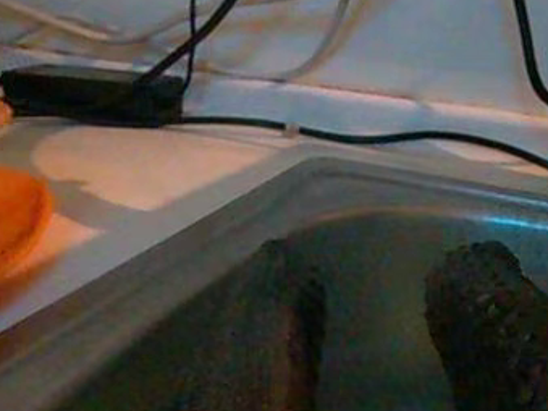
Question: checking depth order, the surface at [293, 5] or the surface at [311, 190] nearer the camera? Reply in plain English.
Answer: Checking the surface at [293, 5] against the surface at [311, 190], the one with less depth is the surface at [311, 190].

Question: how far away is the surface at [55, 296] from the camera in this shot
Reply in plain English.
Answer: The distance between the lens and the surface at [55, 296] is 25.6cm.

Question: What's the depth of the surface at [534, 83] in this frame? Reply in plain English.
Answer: The surface at [534, 83] has a depth from the camera of 35.4cm.

